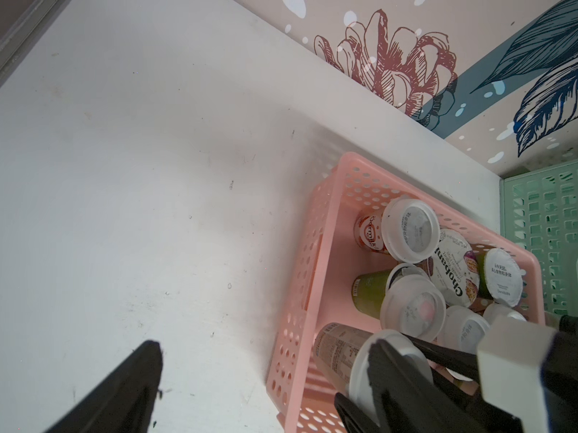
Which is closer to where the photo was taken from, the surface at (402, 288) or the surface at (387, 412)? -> Closer: the surface at (387, 412)
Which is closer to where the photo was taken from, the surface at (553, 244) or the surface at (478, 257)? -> Closer: the surface at (478, 257)
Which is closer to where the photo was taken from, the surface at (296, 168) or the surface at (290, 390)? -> Closer: the surface at (290, 390)
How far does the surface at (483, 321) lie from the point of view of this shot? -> Somewhere near 0.299 m.
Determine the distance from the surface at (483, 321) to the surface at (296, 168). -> 0.272 m
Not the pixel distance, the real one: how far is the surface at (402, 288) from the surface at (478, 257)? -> The distance is about 0.175 m.
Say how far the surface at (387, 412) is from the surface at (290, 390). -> Roughly 0.123 m in a straight line.
